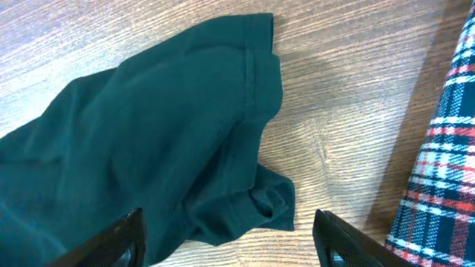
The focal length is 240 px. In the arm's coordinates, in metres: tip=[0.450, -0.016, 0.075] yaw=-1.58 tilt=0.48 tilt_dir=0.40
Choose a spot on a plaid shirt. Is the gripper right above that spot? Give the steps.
Plaid shirt: pixel (431, 236)
Spot straight below the gripper: (254, 188)
Error right in the image ≈ 0.098 m
Error up in the image ≈ -0.021 m
Image right, in the arm's axes = (cos(yaw), sin(yaw)) = (cos(-1.58), sin(-1.58)) = (-0.009, -1.000)
Image up, in the arm's axes = (-sin(yaw), cos(yaw)) = (1.000, -0.009)
Move = error right × image right + error up × image up = 0.098 × (-0.009, -1.000) + (-0.021) × (1.000, -0.009) = (-0.022, -0.098) m
New position = tip + move = (0.450, -0.016) + (-0.022, -0.098) = (0.428, -0.114) m
Distance to move = √((-0.022)² + (-0.098)²) = 0.100 m
Lined up (within 0.02 m)? 0.100 ≥ 0.02, so no
